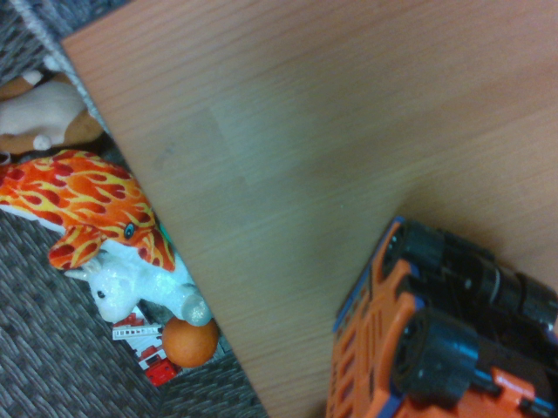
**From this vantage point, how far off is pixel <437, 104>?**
0.170 meters.

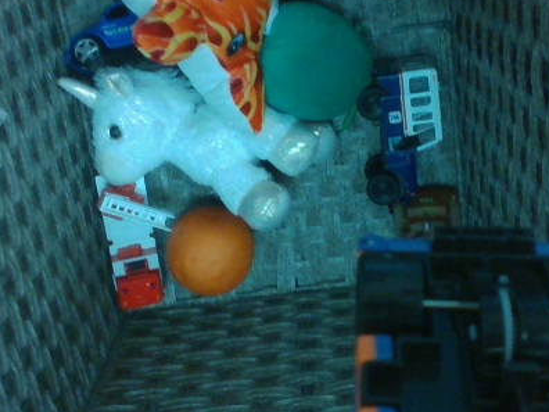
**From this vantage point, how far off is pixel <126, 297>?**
0.747 meters.

